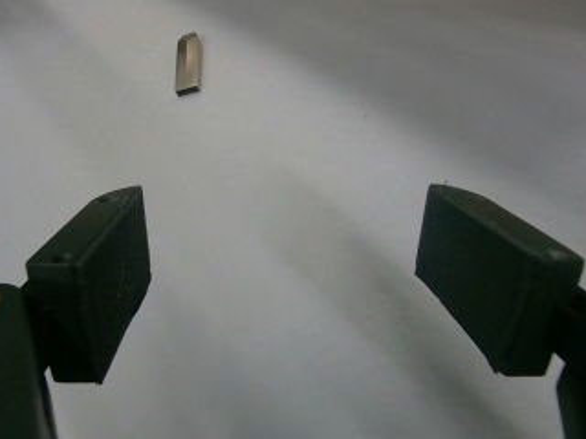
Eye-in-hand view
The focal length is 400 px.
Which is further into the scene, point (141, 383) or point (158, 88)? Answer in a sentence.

Point (158, 88) is further away.

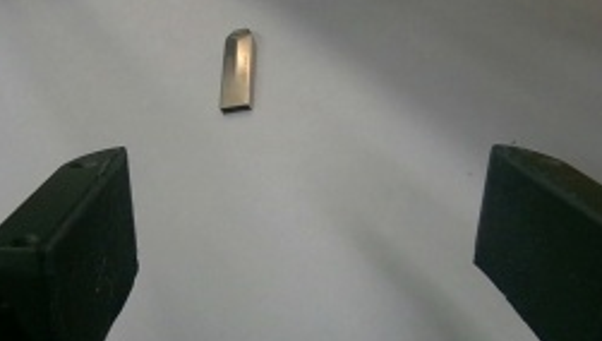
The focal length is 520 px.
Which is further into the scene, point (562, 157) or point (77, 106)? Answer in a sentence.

Point (77, 106) is further away.

